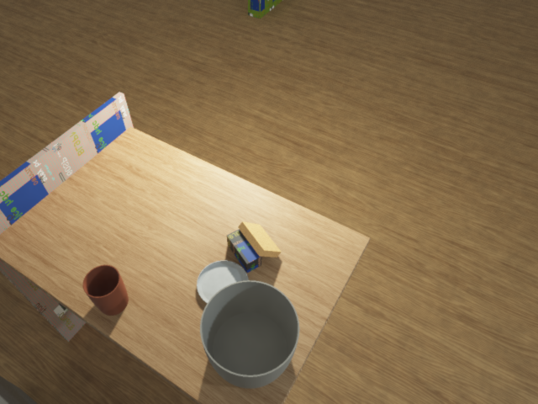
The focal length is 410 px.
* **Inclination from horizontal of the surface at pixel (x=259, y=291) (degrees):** 88°
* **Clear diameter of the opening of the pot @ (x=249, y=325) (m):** 0.21 m
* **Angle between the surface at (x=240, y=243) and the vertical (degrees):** 90°
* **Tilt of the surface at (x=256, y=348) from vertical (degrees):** 90°
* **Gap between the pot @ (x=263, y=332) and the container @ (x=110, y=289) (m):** 0.22 m
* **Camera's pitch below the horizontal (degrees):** 51°
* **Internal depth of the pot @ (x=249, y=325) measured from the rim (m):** 0.14 m
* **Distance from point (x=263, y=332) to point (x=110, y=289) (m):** 0.42 m
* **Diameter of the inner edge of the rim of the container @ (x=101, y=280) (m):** 0.08 m
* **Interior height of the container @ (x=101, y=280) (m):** 0.11 m
